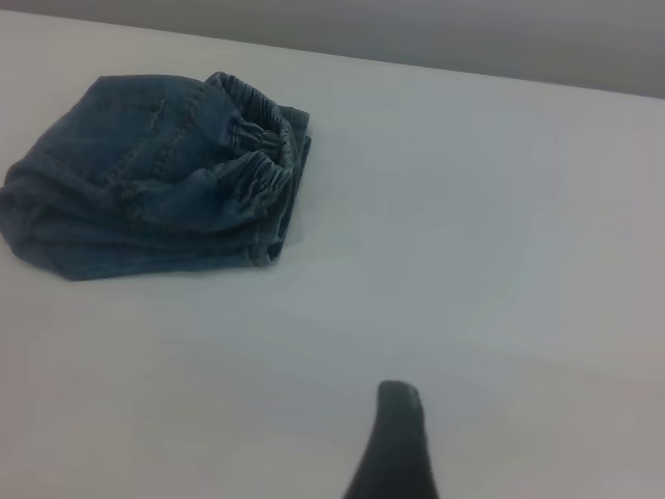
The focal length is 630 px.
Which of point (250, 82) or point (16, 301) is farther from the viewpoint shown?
point (250, 82)

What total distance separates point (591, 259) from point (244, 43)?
0.484 m

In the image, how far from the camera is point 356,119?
696 millimetres

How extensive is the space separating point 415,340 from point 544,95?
0.364 m

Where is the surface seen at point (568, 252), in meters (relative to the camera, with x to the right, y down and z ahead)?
(0.216, -0.003, 0.570)

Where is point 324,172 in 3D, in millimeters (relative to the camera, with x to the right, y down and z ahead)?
(-3, -85, 642)

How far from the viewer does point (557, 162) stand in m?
0.645

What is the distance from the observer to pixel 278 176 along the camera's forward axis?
1.693 feet

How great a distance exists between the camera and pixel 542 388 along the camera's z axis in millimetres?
485

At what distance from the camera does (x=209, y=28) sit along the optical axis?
2.811 ft

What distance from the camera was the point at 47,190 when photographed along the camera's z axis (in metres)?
0.557

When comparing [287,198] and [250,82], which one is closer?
[287,198]

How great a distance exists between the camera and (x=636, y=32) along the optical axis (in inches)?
28.57

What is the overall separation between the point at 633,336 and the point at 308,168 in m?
0.334

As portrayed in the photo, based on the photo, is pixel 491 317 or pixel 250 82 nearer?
pixel 491 317

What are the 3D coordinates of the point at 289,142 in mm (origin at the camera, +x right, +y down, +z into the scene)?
(-34, -100, 560)

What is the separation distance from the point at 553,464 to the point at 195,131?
403 millimetres

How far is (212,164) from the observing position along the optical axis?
0.571 metres

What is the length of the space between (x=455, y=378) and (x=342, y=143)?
11.47 inches

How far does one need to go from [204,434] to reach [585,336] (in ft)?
1.015

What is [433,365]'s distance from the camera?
0.498 meters
